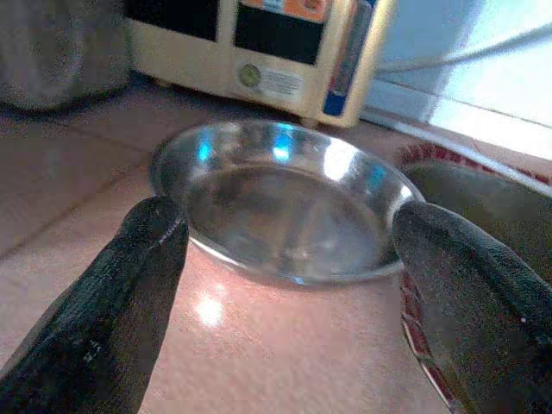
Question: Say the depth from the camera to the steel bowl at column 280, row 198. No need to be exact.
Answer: Approximately 238 millimeters

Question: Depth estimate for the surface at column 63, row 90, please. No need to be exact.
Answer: Approximately 248 millimeters

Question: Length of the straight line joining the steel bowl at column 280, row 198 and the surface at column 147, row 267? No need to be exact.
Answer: Approximately 171 millimeters

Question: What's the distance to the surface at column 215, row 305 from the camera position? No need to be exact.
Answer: Approximately 160 millimeters

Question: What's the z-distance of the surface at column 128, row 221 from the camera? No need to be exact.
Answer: Approximately 83 millimeters

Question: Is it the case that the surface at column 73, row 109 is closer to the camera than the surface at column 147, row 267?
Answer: No

